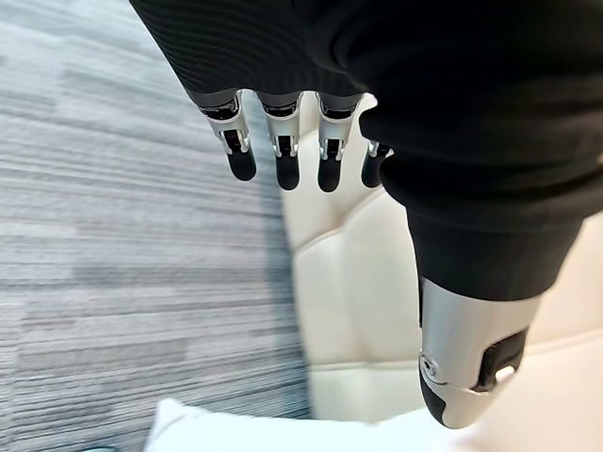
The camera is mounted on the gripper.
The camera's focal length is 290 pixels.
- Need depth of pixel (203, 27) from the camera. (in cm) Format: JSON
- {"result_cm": 6.5}
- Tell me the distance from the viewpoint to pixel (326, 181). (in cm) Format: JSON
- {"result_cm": 19.6}
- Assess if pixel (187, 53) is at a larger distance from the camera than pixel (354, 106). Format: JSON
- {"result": false}
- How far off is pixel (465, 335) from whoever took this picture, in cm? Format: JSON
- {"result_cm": 6.1}
